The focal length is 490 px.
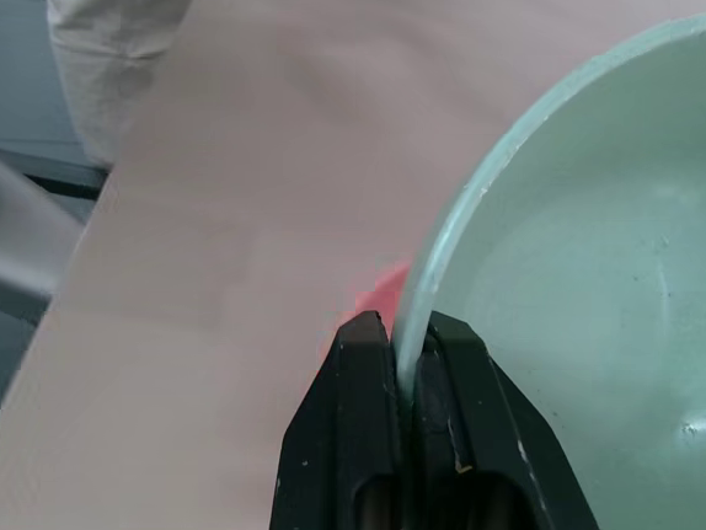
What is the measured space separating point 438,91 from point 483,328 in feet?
0.766

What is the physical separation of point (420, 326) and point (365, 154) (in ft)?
0.689

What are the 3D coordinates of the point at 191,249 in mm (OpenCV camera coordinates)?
(-73, -7, 219)

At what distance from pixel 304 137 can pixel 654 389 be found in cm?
20.1

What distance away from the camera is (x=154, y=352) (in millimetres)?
194

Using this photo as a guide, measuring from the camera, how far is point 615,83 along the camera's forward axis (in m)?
0.078

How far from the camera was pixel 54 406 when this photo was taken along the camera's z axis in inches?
6.93

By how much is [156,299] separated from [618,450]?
0.576ft

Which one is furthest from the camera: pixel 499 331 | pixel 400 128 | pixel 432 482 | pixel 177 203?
pixel 400 128

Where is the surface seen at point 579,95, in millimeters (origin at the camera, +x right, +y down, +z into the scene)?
(34, -26, 73)

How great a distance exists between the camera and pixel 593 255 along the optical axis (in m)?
0.122

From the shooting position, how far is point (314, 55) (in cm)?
29.6

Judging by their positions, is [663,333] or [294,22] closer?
[663,333]

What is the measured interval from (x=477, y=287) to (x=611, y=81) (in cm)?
5.1

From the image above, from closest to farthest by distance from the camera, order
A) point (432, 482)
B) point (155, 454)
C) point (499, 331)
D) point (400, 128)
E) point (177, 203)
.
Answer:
point (432, 482)
point (499, 331)
point (155, 454)
point (177, 203)
point (400, 128)

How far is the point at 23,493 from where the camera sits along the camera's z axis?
16.2cm

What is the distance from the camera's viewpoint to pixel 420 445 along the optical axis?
6.4 centimetres

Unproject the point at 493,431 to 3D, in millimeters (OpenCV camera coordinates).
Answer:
(18, 21, 62)

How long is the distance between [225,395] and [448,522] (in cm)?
14.8

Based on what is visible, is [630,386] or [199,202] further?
[199,202]

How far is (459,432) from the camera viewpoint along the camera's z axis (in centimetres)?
6.3

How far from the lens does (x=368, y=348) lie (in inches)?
2.83

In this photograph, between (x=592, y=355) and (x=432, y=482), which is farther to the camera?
(x=592, y=355)
